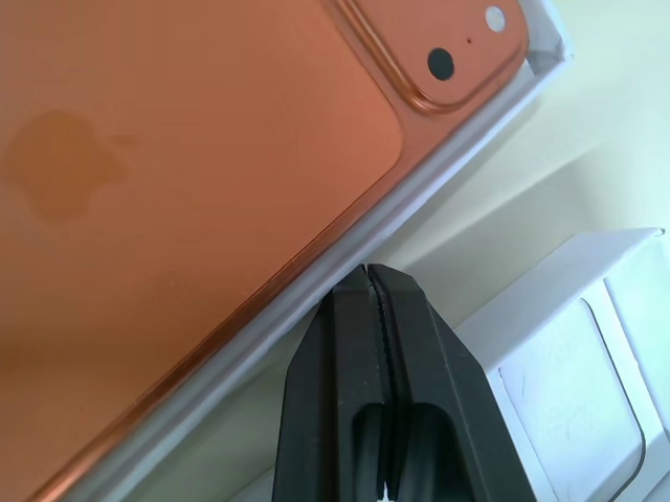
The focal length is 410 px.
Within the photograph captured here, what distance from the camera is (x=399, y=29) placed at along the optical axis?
0.277ft

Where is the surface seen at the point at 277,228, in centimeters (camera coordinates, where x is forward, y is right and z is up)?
(7.9, -1.0, 0.4)

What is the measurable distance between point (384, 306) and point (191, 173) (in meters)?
0.042

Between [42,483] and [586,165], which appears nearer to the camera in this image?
[42,483]

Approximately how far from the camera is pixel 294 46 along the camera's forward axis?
0.080 metres

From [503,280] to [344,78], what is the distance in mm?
67

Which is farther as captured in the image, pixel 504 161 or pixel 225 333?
pixel 504 161

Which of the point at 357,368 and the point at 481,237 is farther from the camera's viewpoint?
the point at 481,237

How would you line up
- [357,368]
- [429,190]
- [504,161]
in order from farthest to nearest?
[504,161] → [429,190] → [357,368]

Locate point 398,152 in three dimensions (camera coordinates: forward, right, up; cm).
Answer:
(8.6, 1.4, 2.1)

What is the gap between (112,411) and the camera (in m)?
0.071

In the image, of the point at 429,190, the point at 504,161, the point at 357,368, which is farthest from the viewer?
the point at 504,161

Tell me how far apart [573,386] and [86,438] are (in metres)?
0.109

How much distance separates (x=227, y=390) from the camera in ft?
0.246

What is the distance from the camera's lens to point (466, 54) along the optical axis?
88 mm

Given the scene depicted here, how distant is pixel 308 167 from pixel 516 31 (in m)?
0.058

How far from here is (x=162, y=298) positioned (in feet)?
0.240

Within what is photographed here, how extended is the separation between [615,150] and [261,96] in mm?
113

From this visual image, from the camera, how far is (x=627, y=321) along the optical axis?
0.106 meters

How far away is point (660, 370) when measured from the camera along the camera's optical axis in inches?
4.26

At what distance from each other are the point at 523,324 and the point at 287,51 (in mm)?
80

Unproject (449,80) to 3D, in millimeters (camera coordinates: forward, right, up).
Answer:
(87, 25, 36)

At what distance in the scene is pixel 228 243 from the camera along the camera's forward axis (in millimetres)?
76
